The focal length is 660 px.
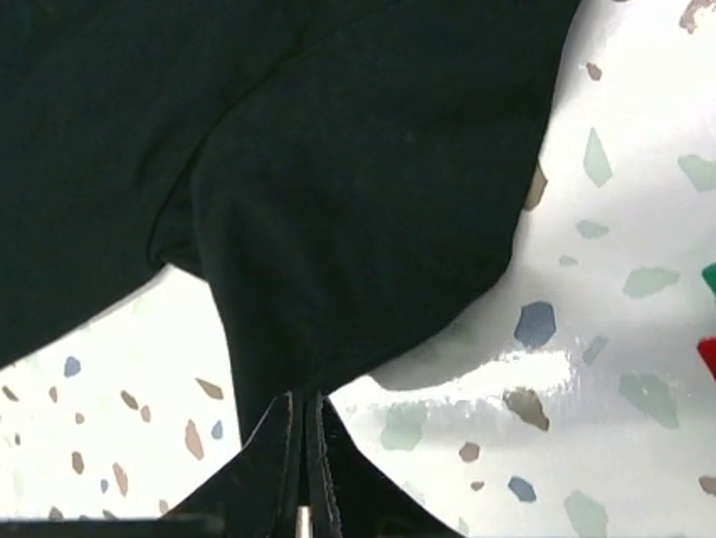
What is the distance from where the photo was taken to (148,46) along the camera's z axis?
27.0 centimetres

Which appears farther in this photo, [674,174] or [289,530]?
[674,174]

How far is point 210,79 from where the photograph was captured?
25.5cm

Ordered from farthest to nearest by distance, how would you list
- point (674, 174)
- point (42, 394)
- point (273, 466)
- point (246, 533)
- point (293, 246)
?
1. point (42, 394)
2. point (293, 246)
3. point (674, 174)
4. point (273, 466)
5. point (246, 533)

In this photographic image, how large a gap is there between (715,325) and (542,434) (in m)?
0.061

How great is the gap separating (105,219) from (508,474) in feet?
0.692

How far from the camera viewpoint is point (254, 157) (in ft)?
0.811

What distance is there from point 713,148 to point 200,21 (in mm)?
179

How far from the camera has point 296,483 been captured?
3.53 inches

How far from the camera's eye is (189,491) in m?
0.314

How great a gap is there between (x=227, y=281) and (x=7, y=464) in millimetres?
274

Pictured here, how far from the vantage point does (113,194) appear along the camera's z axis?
11.77 inches

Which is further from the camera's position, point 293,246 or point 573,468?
point 293,246

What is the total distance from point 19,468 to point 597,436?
0.364 m

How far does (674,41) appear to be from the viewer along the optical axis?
0.175m

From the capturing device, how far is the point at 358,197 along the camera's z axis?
228mm

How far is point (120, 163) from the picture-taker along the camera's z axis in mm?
293

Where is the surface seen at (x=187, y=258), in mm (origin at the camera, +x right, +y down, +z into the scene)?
(-72, -4, 278)

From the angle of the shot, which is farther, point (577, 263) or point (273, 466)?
point (577, 263)

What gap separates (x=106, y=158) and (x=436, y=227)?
6.50 inches

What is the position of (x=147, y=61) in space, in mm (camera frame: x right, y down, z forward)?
(-86, -85, 272)

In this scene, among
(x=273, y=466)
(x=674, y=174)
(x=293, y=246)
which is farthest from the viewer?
(x=293, y=246)

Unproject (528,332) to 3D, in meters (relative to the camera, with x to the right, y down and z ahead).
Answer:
(0.052, 0.020, 0.208)
